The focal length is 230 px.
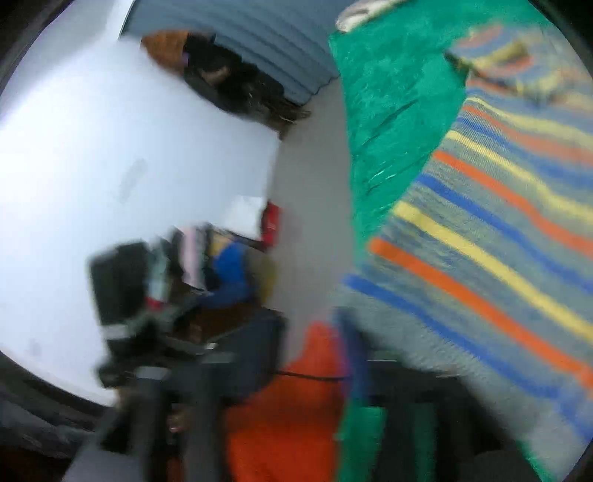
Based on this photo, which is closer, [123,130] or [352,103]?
[352,103]

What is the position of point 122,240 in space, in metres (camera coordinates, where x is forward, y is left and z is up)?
(1.231, 1.217, 0.105)

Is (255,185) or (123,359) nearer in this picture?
(123,359)

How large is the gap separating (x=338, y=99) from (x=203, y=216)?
149.5 cm

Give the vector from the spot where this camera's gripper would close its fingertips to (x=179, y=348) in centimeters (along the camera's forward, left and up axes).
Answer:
(1.2, 8.9, -3.1)

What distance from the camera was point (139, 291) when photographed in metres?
0.175

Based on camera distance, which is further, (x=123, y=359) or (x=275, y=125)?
(x=275, y=125)

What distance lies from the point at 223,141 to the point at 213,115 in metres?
0.283

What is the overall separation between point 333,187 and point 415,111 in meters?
1.015

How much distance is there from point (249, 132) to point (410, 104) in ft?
6.654

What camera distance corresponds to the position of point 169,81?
4.326 ft

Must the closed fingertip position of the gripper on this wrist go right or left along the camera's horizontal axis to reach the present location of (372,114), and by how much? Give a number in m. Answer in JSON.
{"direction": "right", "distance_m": 0.115}

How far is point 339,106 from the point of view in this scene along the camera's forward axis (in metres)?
1.564

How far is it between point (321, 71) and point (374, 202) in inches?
97.76

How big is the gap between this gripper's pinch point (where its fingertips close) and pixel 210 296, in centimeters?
16.2

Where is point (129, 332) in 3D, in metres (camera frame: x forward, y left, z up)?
(0.136, 0.134, -0.060)

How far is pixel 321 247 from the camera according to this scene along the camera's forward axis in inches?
44.57

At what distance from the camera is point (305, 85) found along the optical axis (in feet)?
6.600

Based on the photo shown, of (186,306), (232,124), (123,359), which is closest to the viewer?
(123,359)

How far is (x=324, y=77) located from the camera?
75.52 inches

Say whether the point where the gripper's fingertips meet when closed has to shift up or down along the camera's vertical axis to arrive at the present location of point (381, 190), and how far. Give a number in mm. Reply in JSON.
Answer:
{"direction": "up", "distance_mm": 111}

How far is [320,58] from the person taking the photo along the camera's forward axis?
1702mm

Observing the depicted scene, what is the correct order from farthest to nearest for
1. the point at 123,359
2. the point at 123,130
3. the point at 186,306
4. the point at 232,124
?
the point at 232,124
the point at 123,130
the point at 186,306
the point at 123,359

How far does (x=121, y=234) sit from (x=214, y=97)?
136.8 cm

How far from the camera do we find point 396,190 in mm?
225

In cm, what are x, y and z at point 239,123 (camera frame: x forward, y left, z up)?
(184.4, 56.5, 123.2)

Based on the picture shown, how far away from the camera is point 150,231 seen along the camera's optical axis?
137.6cm
